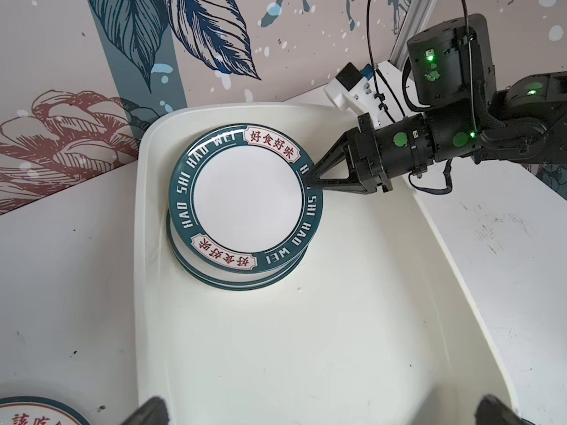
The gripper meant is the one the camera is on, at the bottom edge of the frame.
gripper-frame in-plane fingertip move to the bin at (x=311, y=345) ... Left 0.7 centimeters / down 18.9 centimeters
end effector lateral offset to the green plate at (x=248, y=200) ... Left 8.6 centimeters
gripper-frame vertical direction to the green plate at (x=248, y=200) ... Down
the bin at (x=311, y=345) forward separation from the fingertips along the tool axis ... 21.3 centimeters
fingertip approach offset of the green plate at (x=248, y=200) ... 31.0 centimeters
